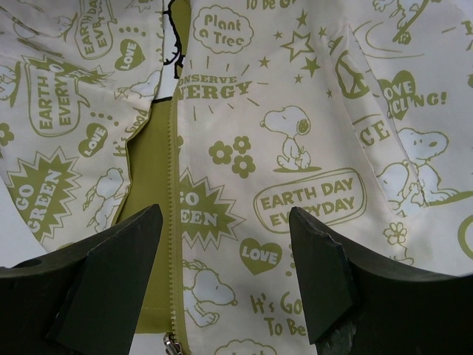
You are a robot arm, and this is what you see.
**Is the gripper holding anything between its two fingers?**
No, the fingers are open and nothing is held between them.

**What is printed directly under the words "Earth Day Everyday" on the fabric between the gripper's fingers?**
A heart with "Love" in it

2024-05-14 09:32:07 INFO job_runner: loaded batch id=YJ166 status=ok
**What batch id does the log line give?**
The batch id in the log line is YJ166.

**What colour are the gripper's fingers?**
Black

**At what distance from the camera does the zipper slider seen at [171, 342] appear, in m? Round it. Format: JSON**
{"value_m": 0.20}

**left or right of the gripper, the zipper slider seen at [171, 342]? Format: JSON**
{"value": "left"}

